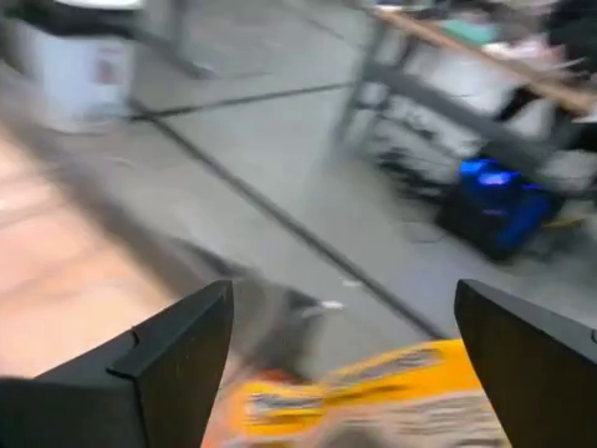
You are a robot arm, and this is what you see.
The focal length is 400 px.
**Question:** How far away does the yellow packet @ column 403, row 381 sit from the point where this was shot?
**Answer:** around 145 millimeters

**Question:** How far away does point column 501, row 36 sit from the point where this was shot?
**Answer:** around 2204 millimeters

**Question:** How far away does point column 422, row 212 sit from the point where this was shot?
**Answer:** around 2275 millimeters

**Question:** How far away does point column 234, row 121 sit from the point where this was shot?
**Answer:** around 2420 millimeters

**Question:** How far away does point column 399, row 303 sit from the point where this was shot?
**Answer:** around 1649 millimeters

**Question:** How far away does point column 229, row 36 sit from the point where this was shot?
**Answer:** around 3558 millimeters

